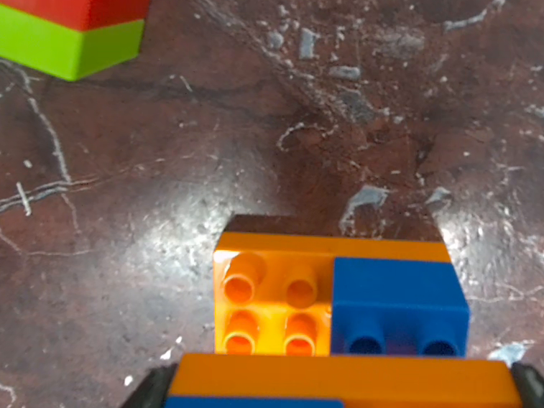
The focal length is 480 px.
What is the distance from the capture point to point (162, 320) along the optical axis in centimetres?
15.9

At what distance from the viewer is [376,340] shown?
112 millimetres

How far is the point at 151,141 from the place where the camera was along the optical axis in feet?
0.448

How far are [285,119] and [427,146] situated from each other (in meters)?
0.039

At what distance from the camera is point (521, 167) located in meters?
0.125

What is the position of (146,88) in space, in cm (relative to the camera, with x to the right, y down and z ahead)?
(-3.2, -2.9, 13.1)

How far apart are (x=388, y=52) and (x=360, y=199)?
0.039 meters

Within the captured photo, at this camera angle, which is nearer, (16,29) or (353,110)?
(16,29)

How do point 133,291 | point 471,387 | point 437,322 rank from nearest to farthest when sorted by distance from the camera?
point 471,387, point 437,322, point 133,291

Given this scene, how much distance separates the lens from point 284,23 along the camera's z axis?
0.390ft

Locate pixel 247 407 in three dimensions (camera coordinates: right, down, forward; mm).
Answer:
(-3, 31, 91)

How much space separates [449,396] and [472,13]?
0.266 feet

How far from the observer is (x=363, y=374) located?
96 millimetres

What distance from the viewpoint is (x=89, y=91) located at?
13.4 cm

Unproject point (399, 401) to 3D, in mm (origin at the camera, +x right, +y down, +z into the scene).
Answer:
(23, 32, 90)

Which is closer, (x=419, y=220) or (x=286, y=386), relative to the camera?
(x=286, y=386)

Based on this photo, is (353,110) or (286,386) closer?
(286,386)

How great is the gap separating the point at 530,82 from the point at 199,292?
108mm

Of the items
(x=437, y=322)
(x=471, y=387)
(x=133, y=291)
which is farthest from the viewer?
(x=133, y=291)

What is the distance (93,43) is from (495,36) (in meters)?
0.094

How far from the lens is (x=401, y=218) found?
0.444ft

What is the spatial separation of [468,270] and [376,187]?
0.036 meters

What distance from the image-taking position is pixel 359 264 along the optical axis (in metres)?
0.128
